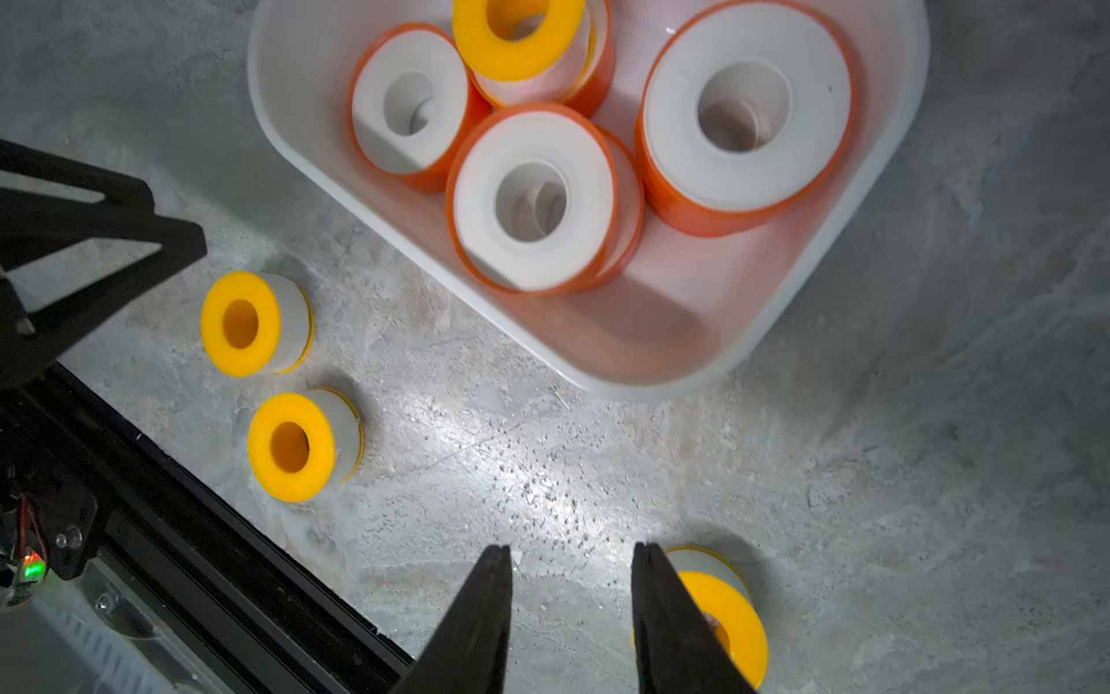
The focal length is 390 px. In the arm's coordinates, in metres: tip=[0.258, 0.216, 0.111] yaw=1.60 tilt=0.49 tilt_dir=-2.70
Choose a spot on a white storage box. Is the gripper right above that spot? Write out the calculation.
White storage box: at (642, 338)
Spot straight below the gripper: (607, 444)
Error right in the picture: about 0.018 m
Error up in the picture: about 0.052 m
Picture right, in the arm's axes = (cos(yaw), sin(yaw)) = (cos(1.60), sin(1.60)) = (-0.029, 1.000)
Picture up, in the arm's axes = (-sin(yaw), cos(yaw)) = (-1.000, -0.029)
Move = error right * picture right + error up * picture up = 0.018 * (-0.029, 1.000) + 0.052 * (-1.000, -0.029) = (-0.053, 0.016) m
Target = tip + move = (0.258, 0.216) + (-0.053, 0.016) = (0.205, 0.232) m
Distance to move = sqrt((-0.053)^2 + 0.016^2) = 0.055 m
Lined up (within 0.02 m)? 0.055 >= 0.02, so no
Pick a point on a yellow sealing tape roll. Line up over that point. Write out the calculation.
Yellow sealing tape roll: at (503, 59)
Spot straight below the gripper: (607, 444)
Error right in the picture: about -0.041 m
Error up in the picture: about 0.161 m
Picture right, in the arm's axes = (cos(yaw), sin(yaw)) = (cos(1.60), sin(1.60)) = (-0.029, 1.000)
Picture up, in the arm's axes = (-sin(yaw), cos(yaw)) = (-1.000, -0.029)
Move = error right * picture right + error up * picture up = -0.041 * (-0.029, 1.000) + 0.161 * (-1.000, -0.029) = (-0.160, -0.046) m
Target = tip + move = (0.258, 0.216) + (-0.160, -0.046) = (0.098, 0.170) m
Distance to move = sqrt((-0.160)^2 + (-0.046)^2) = 0.166 m
Lined up to begin with (within 0.02 m)? 0.166 >= 0.02, so no
